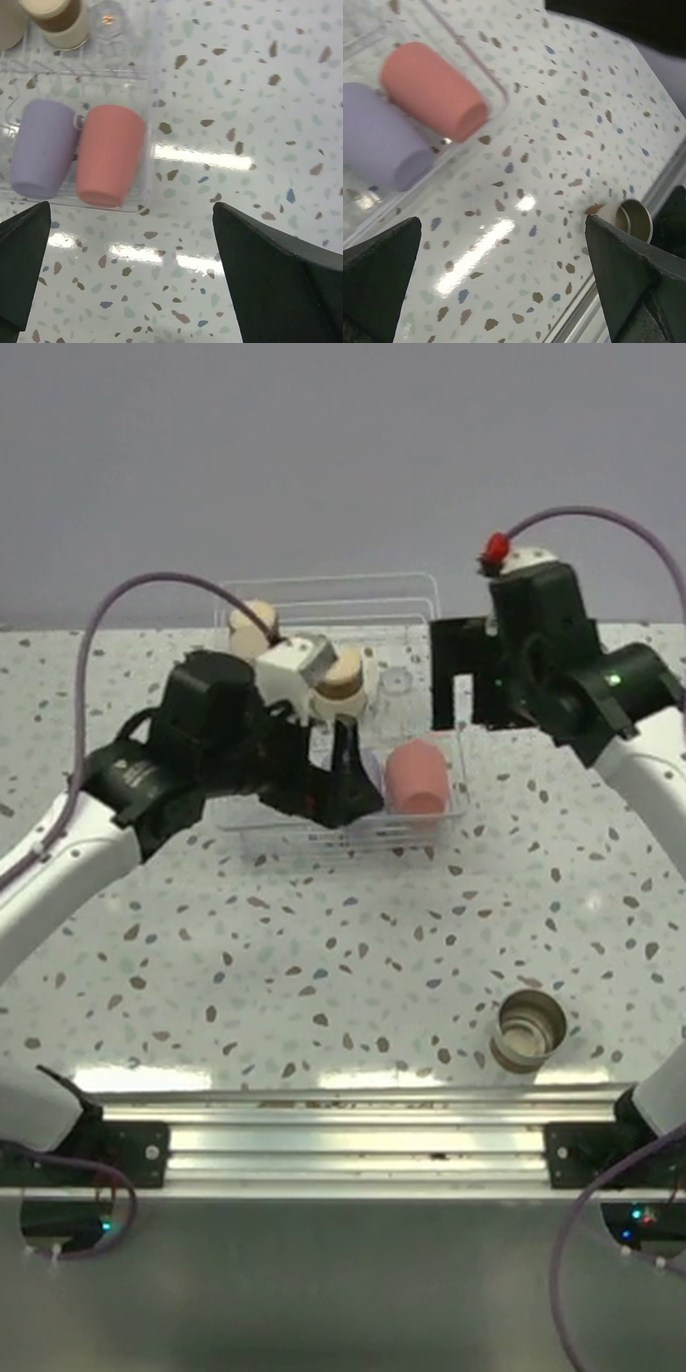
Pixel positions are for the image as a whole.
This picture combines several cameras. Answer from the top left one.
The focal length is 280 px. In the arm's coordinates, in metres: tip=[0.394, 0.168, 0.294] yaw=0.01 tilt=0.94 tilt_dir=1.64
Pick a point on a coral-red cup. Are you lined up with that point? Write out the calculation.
Coral-red cup: pixel (108, 152)
Where the gripper would land if lowered vertically: (147, 198)
Error right in the picture ~ -0.038 m
Error up in the picture ~ 0.052 m
Picture right, in the arm's axes = (cos(yaw), sin(yaw)) = (cos(0.01), sin(0.01)) = (1.000, 0.010)
Picture up, in the arm's axes = (-sin(yaw), cos(yaw)) = (-0.010, 1.000)
Move = error right * picture right + error up * picture up = -0.038 * (1.000, 0.010) + 0.052 * (-0.010, 1.000) = (-0.039, 0.052) m
New position = tip + move = (0.394, 0.168) + (-0.039, 0.052) = (0.355, 0.220) m
Length of the move = sqrt((-0.039)**2 + 0.052**2) = 0.065 m
Lined up (within 0.02 m)? 0.065 >= 0.02, so no
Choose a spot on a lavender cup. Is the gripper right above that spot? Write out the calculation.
Lavender cup: pixel (44, 146)
Where the gripper would land if lowered vertically: (147, 198)
Error right in the picture ~ -0.112 m
Error up in the picture ~ 0.061 m
Picture right, in the arm's axes = (cos(yaw), sin(yaw)) = (cos(0.01), sin(0.01)) = (1.000, 0.010)
Picture up, in the arm's axes = (-sin(yaw), cos(yaw)) = (-0.010, 1.000)
Move = error right * picture right + error up * picture up = -0.112 * (1.000, 0.010) + 0.061 * (-0.010, 1.000) = (-0.113, 0.060) m
New position = tip + move = (0.394, 0.168) + (-0.113, 0.060) = (0.281, 0.228) m
Length of the move = sqrt((-0.113)**2 + 0.060**2) = 0.128 m
Lined up (within 0.02 m)? 0.128 >= 0.02, so no
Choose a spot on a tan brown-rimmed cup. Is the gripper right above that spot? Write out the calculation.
Tan brown-rimmed cup: pixel (60, 18)
Where the gripper would land if lowered vertically: (147, 198)
Error right in the picture ~ -0.100 m
Error up in the picture ~ 0.217 m
Picture right, in the arm's axes = (cos(yaw), sin(yaw)) = (cos(0.01), sin(0.01)) = (1.000, 0.010)
Picture up, in the arm's axes = (-sin(yaw), cos(yaw)) = (-0.010, 1.000)
Move = error right * picture right + error up * picture up = -0.100 * (1.000, 0.010) + 0.217 * (-0.010, 1.000) = (-0.102, 0.216) m
New position = tip + move = (0.394, 0.168) + (-0.102, 0.216) = (0.292, 0.384) m
Length of the move = sqrt((-0.102)**2 + 0.216**2) = 0.239 m
Lined up (within 0.02 m)? 0.239 >= 0.02, so no
